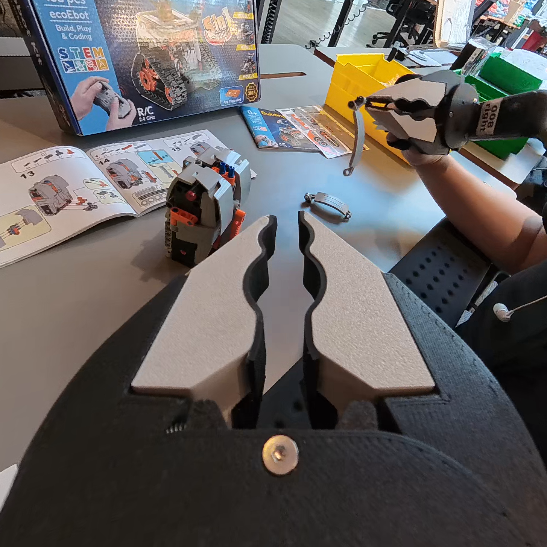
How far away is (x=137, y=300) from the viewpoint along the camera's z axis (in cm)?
29.6

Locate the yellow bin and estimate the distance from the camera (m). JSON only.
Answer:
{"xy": [352, 80], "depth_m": 0.590}

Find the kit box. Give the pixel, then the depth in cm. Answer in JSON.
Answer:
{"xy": [124, 11], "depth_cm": 33.7}

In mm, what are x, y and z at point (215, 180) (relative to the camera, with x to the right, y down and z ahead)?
(-47, -78, 244)

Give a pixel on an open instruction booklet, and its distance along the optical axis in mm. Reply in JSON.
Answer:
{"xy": [26, 195], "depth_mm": 318}

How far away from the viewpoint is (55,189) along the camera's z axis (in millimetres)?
324

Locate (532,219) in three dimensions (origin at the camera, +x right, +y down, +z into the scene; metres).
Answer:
(0.382, -0.082, 0.417)

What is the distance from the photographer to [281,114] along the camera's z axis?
0.579m

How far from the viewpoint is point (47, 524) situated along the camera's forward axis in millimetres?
49

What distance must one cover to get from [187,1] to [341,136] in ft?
1.138

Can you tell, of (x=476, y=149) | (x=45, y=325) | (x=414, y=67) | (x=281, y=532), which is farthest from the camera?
(x=414, y=67)

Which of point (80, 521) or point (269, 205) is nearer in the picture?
point (80, 521)

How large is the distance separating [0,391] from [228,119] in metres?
0.470

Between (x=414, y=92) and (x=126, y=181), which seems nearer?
(x=414, y=92)

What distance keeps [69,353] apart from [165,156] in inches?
10.79

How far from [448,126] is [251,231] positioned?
0.341m

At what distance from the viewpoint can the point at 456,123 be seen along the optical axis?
1.093ft

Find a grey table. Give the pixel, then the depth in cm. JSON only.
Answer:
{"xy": [46, 332], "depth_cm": 26.2}

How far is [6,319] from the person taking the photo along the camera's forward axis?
26.0 centimetres

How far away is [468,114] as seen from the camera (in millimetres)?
336

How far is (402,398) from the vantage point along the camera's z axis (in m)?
0.064

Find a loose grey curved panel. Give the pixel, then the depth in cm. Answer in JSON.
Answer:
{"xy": [327, 204], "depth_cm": 43.4}
